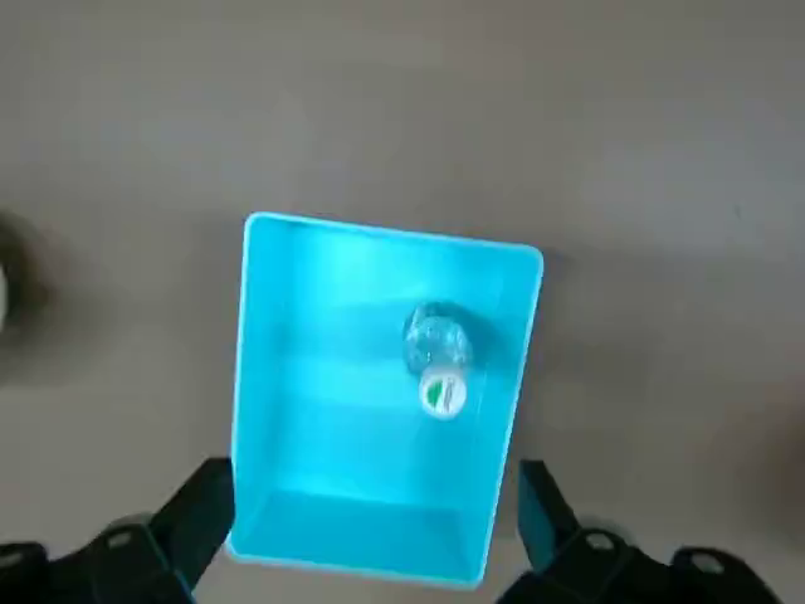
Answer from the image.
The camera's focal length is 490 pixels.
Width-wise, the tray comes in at 239mm.
